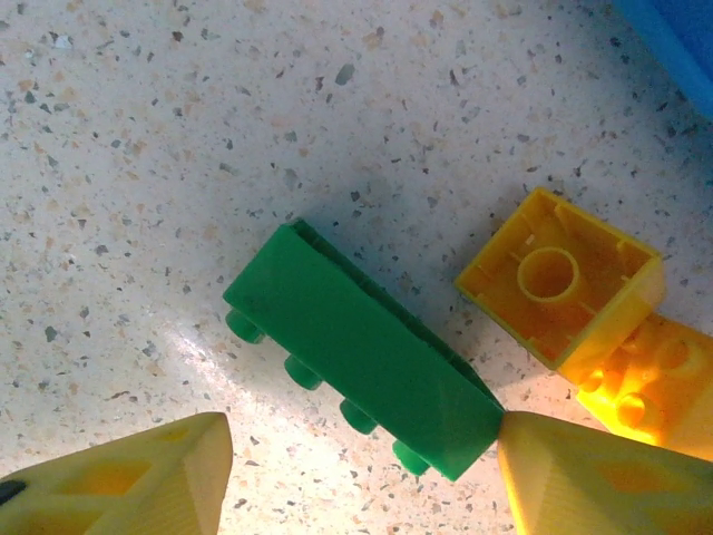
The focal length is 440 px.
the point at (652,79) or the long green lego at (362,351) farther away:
the point at (652,79)
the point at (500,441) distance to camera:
9.3 cm
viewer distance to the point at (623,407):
10.3 cm
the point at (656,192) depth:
11.3 cm
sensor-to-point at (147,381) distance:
12.2 cm
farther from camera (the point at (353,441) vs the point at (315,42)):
the point at (353,441)
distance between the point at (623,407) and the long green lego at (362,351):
6.8 cm
